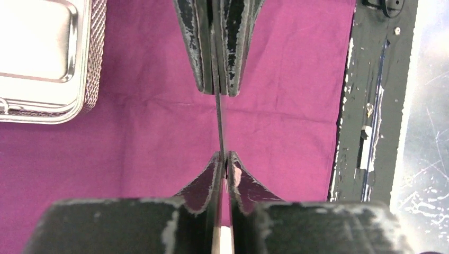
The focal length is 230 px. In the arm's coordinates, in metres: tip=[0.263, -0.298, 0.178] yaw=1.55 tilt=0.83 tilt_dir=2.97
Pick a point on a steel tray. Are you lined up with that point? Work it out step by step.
Steel tray: at (95, 53)
Spot straight below the gripper: (206, 134)
Offset right in the picture ≈ -0.121 m
Offset up in the picture ≈ 0.094 m
Picture right, in the arm's axes = (cos(yaw), sin(yaw)) = (cos(1.55), sin(1.55)) = (0.021, 1.000)
Picture up, in the arm's axes = (-sin(yaw), cos(yaw)) = (-1.000, 0.021)
Move = offset right * picture right + offset up * picture up = -0.121 * (0.021, 1.000) + 0.094 * (-1.000, 0.021) = (-0.097, -0.119) m
Target = tip + move = (0.263, -0.298) + (-0.097, -0.119) = (0.166, -0.417) m
Length of the move = sqrt((-0.097)^2 + (-0.119)^2) = 0.154 m
Lined up (within 0.02 m)? 0.154 >= 0.02, so no
